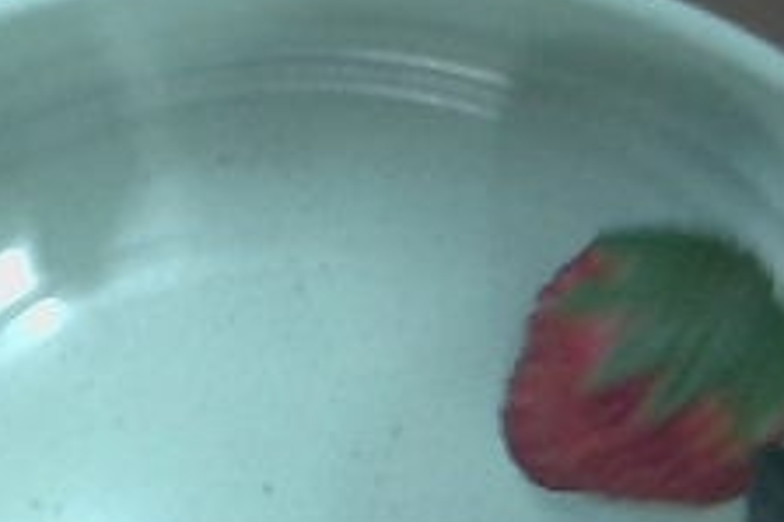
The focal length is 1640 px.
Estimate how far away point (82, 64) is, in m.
0.177
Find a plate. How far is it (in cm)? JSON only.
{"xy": [180, 229], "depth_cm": 19.2}
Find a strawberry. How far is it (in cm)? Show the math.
Position in the image: (663, 369)
Edges: (647, 500), (679, 232)
Size in the image = √((679 − 647)² + (500 − 232)²) = 270 px
Physical size ≈ 3.1 cm
Depth = focal length × physical size ÷ size in the image = 1640 × 3.1 ÷ 270 = 18.8 cm
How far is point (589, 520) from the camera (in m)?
0.205
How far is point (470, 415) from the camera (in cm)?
20.1
